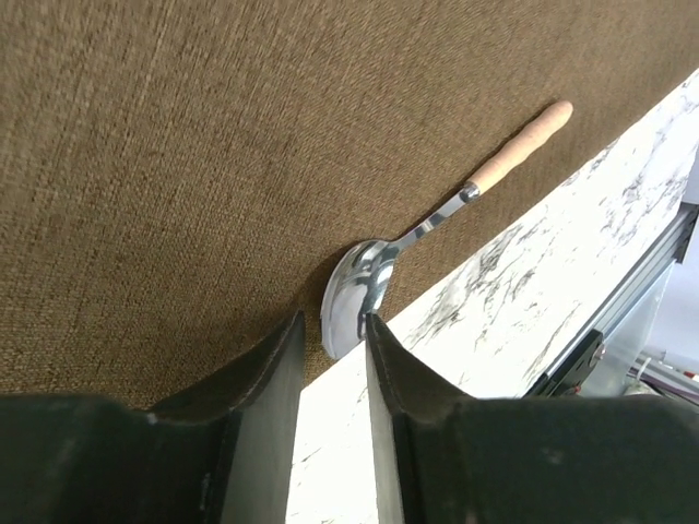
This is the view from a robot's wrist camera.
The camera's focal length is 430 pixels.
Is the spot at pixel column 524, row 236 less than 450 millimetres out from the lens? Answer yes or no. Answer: yes
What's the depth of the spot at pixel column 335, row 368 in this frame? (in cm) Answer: About 18.7 centimetres.
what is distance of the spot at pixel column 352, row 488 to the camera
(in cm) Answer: I'd estimate 24.6 centimetres.
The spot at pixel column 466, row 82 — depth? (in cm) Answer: 16.2 centimetres from the camera.
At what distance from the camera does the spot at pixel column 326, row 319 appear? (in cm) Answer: Somewhere near 15.3 centimetres.
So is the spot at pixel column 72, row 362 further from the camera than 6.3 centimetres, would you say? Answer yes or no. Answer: yes
